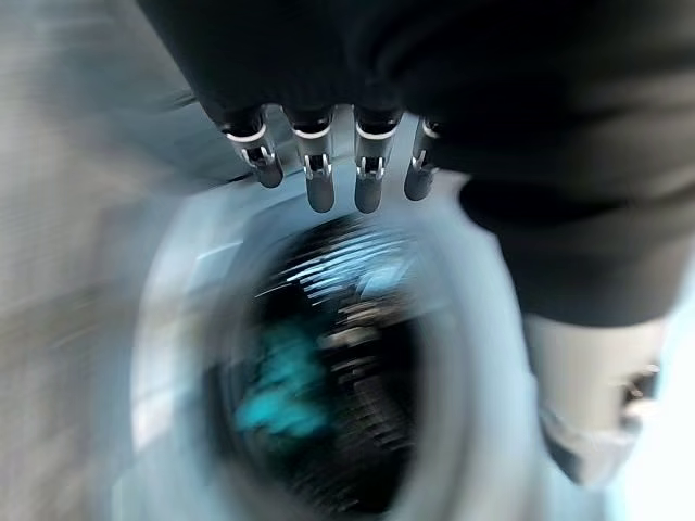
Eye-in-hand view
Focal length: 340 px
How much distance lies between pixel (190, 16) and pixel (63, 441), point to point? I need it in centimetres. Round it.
67 cm
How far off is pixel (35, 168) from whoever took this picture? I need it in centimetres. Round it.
51 cm
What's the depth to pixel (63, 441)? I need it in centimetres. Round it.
51 cm
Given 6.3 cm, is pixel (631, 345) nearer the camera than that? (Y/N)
N
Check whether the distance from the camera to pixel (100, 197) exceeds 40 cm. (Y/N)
Y
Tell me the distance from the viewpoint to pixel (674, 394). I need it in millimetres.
147 mm
